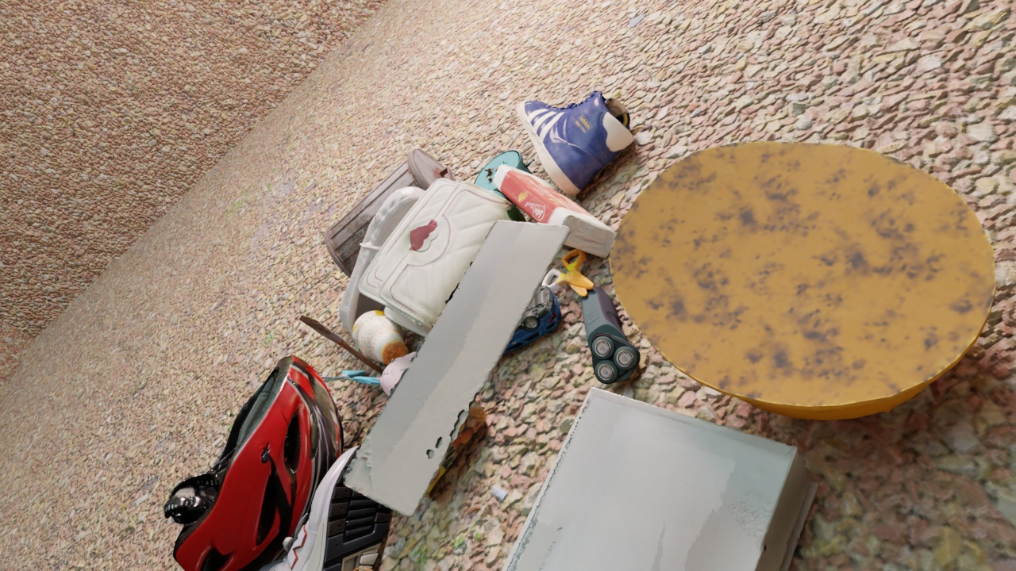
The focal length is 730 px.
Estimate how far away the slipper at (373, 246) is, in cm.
103.7
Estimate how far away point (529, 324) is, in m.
0.81
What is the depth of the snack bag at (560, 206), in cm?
90.5
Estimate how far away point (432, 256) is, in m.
0.90
